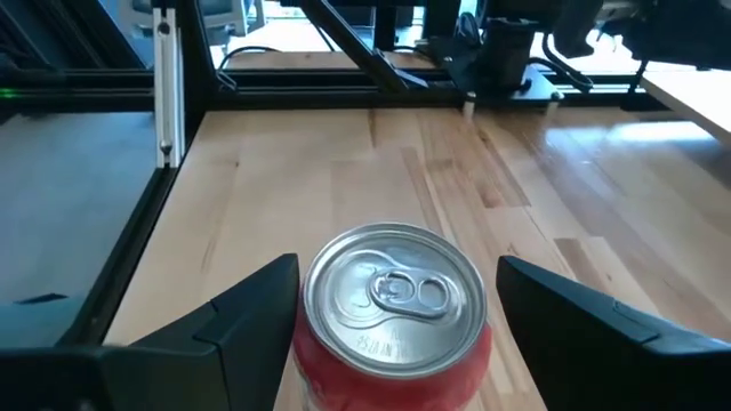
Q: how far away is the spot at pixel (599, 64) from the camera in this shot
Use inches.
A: roughly 21 in
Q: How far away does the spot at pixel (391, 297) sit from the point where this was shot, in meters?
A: roughly 0.10 m
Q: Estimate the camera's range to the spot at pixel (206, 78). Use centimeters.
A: roughly 40 cm
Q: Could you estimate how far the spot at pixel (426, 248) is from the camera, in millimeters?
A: roughly 111 mm
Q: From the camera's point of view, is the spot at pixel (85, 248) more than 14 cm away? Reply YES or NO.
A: YES
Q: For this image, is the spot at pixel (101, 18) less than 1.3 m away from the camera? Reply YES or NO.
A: NO
